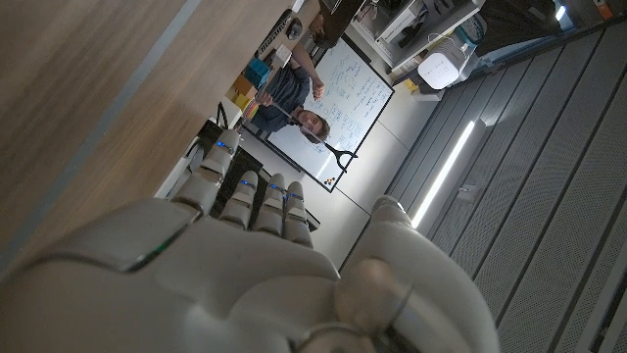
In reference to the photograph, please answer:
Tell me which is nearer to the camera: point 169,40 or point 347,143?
point 169,40

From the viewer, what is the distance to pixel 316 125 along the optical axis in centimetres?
156.9

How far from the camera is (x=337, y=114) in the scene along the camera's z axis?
81.88 inches

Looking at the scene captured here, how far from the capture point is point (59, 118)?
6.23 inches

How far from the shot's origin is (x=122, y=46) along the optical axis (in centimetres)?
17.0

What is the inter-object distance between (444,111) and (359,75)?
44.61 inches

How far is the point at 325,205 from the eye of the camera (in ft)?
7.81

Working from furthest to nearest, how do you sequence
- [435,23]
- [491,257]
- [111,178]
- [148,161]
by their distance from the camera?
[435,23], [491,257], [148,161], [111,178]

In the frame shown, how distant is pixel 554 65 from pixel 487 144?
69.9cm

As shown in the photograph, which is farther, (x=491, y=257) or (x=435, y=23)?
(x=435, y=23)

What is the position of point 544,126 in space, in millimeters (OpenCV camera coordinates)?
(1601, -351, 1480)

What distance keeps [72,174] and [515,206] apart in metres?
1.91

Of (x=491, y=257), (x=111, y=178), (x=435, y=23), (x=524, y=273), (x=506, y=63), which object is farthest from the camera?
(x=506, y=63)

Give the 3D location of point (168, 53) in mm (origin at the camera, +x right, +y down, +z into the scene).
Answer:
(-144, -121, 221)

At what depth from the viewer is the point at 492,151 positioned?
1.70m

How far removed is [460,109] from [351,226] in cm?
161.5

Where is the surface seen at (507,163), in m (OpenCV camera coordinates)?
(1.421, -0.122, 1.553)

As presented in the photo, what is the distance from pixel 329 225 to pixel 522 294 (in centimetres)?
155.8

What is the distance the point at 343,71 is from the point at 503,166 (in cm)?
147.3

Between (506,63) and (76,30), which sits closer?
(76,30)

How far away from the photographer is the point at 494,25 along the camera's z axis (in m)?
1.78

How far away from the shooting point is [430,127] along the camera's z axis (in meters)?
2.50

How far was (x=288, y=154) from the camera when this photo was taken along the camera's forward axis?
2.00 m
